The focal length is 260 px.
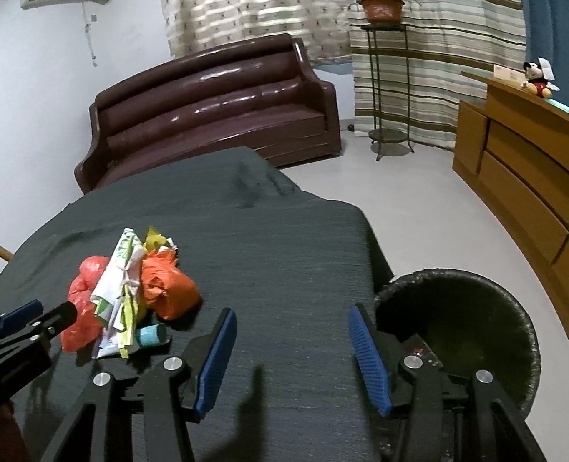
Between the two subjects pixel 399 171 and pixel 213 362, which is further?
pixel 399 171

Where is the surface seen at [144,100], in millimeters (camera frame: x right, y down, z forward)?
(-1119, -1063, 1631)

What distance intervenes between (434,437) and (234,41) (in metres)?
2.341

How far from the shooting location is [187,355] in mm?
78

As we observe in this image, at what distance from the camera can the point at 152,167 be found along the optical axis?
4.679ft

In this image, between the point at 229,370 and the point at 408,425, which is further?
the point at 229,370

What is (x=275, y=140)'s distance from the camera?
156.7 cm

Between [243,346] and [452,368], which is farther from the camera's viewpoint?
[452,368]

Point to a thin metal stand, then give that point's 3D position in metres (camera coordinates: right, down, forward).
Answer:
[389, 94], at (0.761, -1.026, 1.595)

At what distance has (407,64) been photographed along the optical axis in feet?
4.166

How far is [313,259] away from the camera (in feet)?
0.645

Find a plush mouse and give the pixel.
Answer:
(539,77)

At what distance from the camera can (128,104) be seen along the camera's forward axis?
1.610 m

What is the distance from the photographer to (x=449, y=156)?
1532 mm

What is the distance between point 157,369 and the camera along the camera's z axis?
2.59 inches

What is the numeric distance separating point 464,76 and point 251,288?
188.4cm

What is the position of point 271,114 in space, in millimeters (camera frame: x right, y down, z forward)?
(-94, -830, 1683)

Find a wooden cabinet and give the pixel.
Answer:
(539, 170)

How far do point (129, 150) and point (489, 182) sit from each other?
240.4cm

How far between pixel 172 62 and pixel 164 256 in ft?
6.943

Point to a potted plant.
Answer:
(379, 5)

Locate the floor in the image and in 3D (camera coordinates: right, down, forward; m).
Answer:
[434, 203], at (0.770, -0.154, 1.162)
